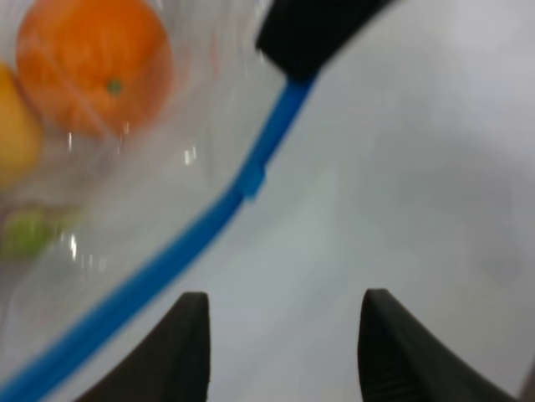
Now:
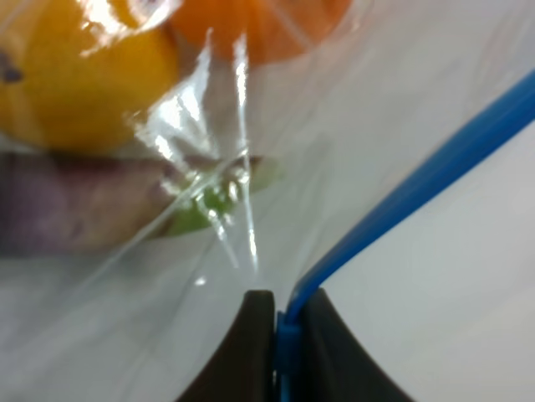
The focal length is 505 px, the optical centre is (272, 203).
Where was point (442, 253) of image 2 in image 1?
[215, 284]
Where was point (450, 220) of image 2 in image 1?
[221, 262]
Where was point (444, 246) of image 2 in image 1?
[216, 280]
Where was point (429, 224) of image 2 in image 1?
[208, 264]
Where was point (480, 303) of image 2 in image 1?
[237, 319]
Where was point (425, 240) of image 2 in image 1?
[204, 276]
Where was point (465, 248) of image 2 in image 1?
[230, 281]
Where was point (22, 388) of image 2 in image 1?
out of view
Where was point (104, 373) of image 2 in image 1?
out of view
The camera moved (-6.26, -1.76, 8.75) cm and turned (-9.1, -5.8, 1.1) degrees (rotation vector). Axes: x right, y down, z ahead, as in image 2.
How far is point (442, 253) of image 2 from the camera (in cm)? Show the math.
Same point in image 1: (215, 284)
Lens distortion: small
Corrected for the turn = (215, 284) rotated by (9.1, 5.8, -1.1) degrees = (268, 203)
Disparity in x = 268 - 442 = -174 px
Pixels from centre = 268 - 272 = -4 px
Depth = (focal length · move right - pixels from centre · move ahead) / disparity = (505 · (-6.26) - (-4) · 8.75) / (-174) = (-3161.3 - (-35)) / (-174) = -3126.3 / (-174) = 18.0 cm
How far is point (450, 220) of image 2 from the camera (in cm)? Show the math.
Same point in image 1: (221, 262)
Lens distortion: small
Corrected for the turn = (221, 262) rotated by (9.1, 5.8, -1.1) degrees = (273, 182)
Disparity in x = 273 - 450 = -177 px
Pixels from centre = 273 - 272 = 1 px
Depth = (focal length · move right - pixels from centre · move ahead) / disparity = (505 · (-6.26) - 1 · 8.75) / (-177) = (-3161.3 - 8.75) / (-177) = -3170.05 / (-177) = 17.9 cm
